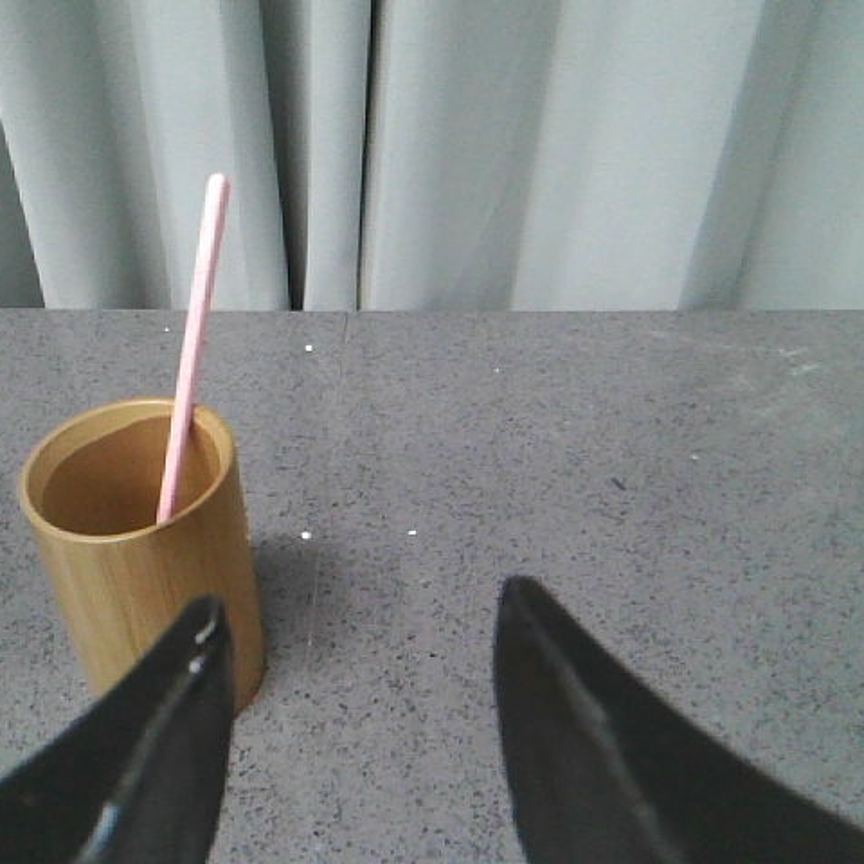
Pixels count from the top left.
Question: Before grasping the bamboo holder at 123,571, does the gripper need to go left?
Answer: yes

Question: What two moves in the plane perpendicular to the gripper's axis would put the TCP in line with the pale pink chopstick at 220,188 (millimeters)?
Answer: left by 58 mm and up by 31 mm

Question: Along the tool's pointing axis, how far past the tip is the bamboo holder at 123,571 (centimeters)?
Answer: 17 cm

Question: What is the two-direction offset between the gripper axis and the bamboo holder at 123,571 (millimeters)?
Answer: left by 85 mm and down by 90 mm

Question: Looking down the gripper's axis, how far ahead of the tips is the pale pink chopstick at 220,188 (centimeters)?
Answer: 26 cm

